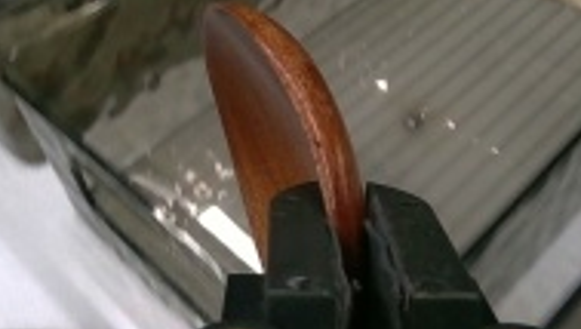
Need depth of pixel column 35, row 262 from the camera.
(A) 38.0 centimetres
(B) 25.7 centimetres
B
So how far is pixel column 422, row 182 from pixel column 407, row 4?
(A) 11.4 centimetres
(B) 7.3 centimetres
A
What is the distance between the camera and pixel column 407, row 4?
(A) 34.1 centimetres
(B) 65.4 centimetres
(C) 17.8 centimetres
(D) 125.3 centimetres
A
How do pixel column 81, row 302 and pixel column 182, row 136 compare, which is closer to the camera?
(A) pixel column 182, row 136
(B) pixel column 81, row 302
B
